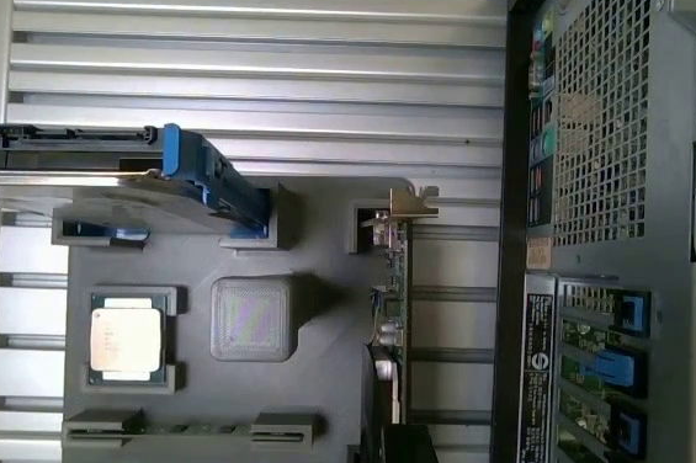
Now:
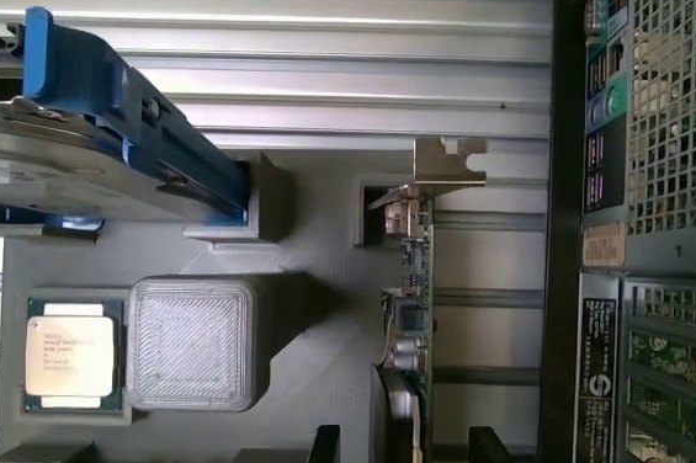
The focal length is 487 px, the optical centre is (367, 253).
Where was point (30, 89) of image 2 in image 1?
[168, 171]
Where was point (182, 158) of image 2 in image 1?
[231, 194]
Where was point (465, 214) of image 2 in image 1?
[437, 227]
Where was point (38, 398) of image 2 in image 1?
[100, 372]
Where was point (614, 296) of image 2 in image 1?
[551, 292]
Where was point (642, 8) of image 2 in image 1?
[567, 75]
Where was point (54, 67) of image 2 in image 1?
[179, 156]
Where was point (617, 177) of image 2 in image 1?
[548, 202]
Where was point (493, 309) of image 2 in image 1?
[459, 303]
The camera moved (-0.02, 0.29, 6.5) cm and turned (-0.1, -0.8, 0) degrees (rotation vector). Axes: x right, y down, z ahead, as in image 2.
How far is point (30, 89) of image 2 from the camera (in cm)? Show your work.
Same point in image 1: (168, 171)
Lens distortion: small
Without the rotation = (168, 171) rotated by (0.1, 0.8, 0) degrees = (176, 171)
Disparity in x = 176 − 30 = 146 px
Pixels from centre = 176 − 367 = -191 px
Depth = (focal length × move right − pixels from centre × move ahead) / disparity = (487 × (-0.02) − (-191) × 6.5) / 146 = (-9.74 − (-1241.5)) / 146 = 1231.76 / 146 = 8.4 cm
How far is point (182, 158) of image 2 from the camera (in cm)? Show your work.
Same point in image 1: (231, 194)
Lens distortion: small
Without the rotation = (231, 194) rotated by (0.1, 0.8, 0) degrees = (238, 193)
Disparity in x = 238 − 182 = 56 px
Pixels from centre = 238 − 367 = -129 px
Depth = (focal length × move right − pixels from centre × move ahead) / disparity = (487 × (-0.02) − (-129) × 6.5) / 56 = (-9.74 − (-838.5)) / 56 = 828.76 / 56 = 14.8 cm
